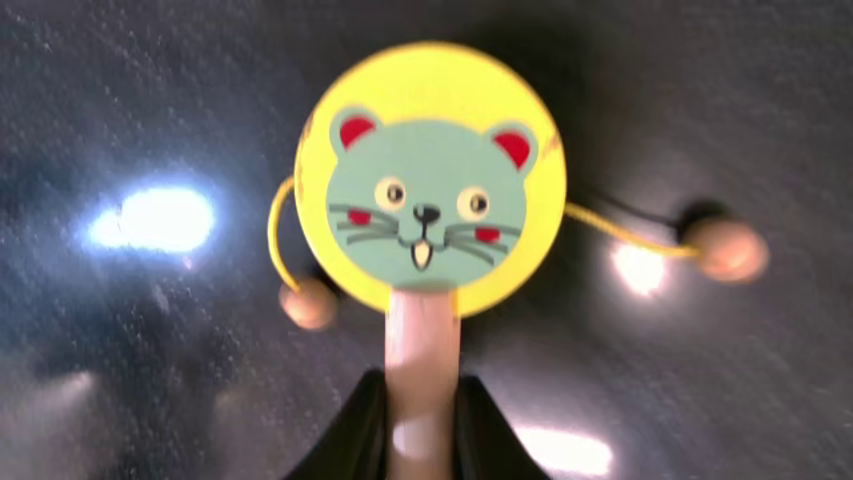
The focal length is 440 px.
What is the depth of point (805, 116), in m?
0.10
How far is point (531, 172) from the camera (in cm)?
8.4
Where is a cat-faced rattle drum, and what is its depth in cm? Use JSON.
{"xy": [428, 180], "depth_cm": 8.5}
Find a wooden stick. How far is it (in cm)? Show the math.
Pixel: (421, 322)
Edge pixels: (387, 385), (456, 385)
Span in pixels = 456 − 387 = 69 px
Real span ≈ 1.4 cm
Distance from the camera = focal length × real span ÷ span in pixels = 440 × 1.4 ÷ 69 = 8.9 cm
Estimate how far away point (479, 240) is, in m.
0.09
